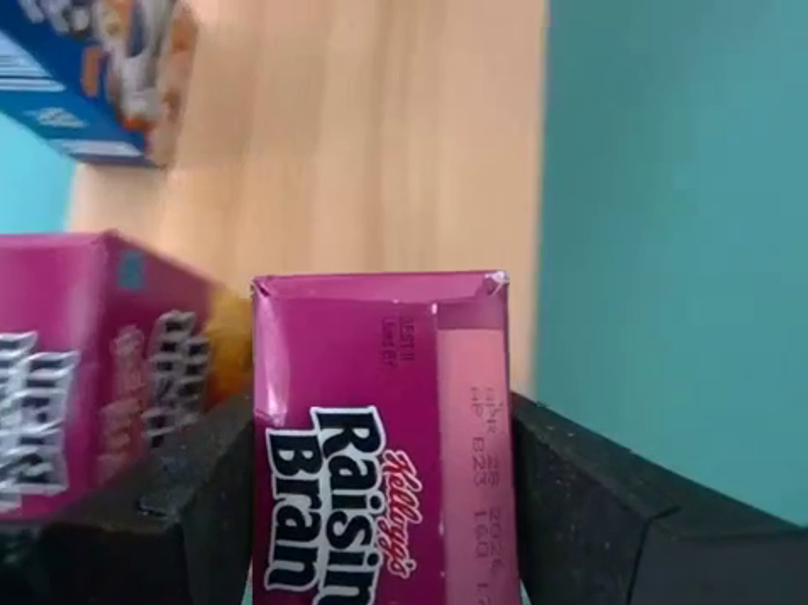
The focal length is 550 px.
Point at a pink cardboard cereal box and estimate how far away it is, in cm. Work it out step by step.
Location: (385, 531)
Opposite edges: (256, 441), (509, 441)
Apparent span = 509 - 256 = 253 px
Physical span ≈ 3.8 cm
Distance from the camera = focal length · physical span / apparent span = 550 · 3.8 / 253 = 8.3 cm
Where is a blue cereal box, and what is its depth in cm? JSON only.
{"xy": [77, 65], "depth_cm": 16.7}
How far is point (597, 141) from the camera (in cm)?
24.6
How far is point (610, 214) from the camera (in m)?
0.241
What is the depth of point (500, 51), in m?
0.216
